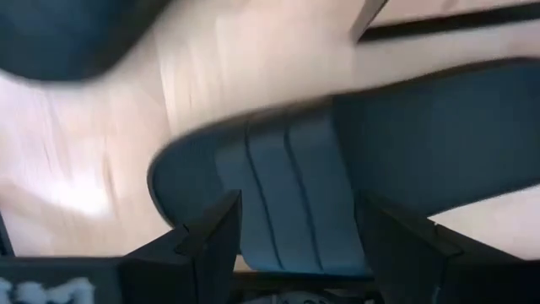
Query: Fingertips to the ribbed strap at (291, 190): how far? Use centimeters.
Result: 4.1
